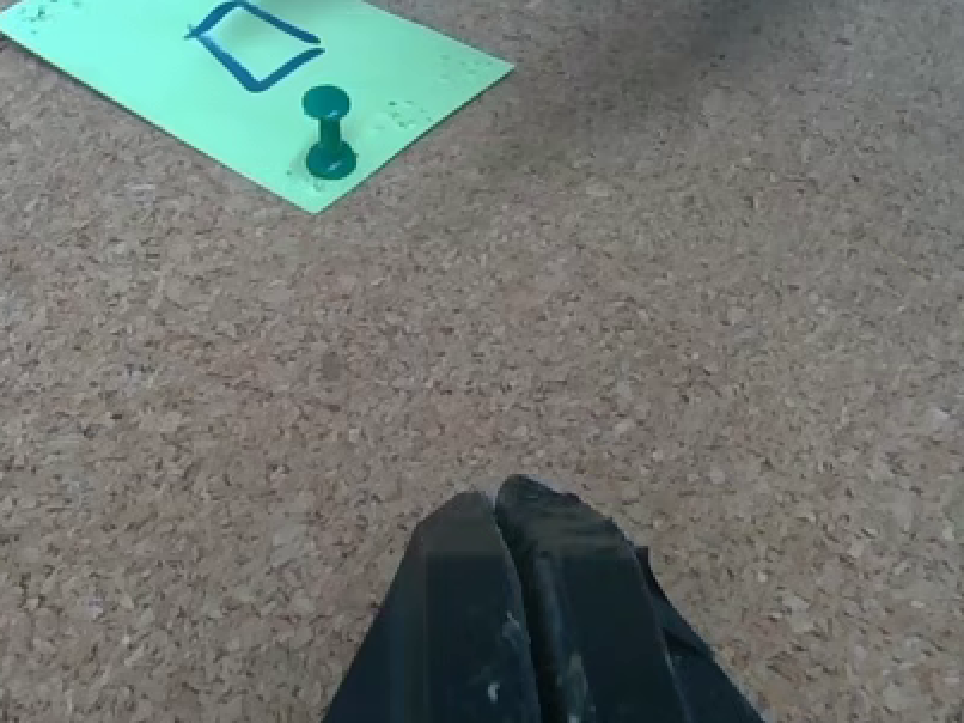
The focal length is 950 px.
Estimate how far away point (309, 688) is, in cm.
9.7
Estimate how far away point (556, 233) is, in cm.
13.9
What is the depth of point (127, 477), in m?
0.111
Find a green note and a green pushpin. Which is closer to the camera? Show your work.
Green note: at (197, 29), depth ~ 16.6 cm
Green pushpin: at (331, 159), depth ~ 14.6 cm
Comparison: 14.6 < 16.6
Answer: green pushpin
